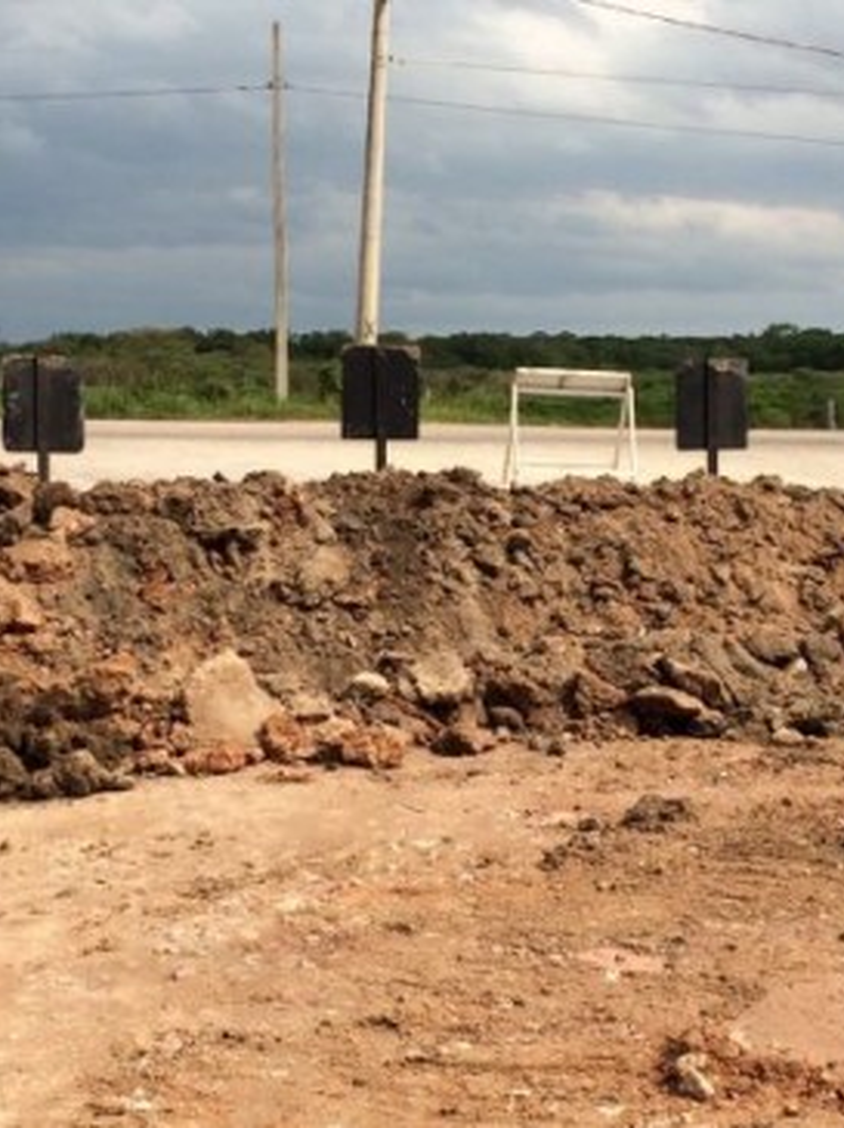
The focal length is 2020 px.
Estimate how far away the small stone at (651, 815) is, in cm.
741.4
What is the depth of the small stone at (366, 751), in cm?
826.6
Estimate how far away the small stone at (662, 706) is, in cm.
889.1
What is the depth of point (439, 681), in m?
8.828
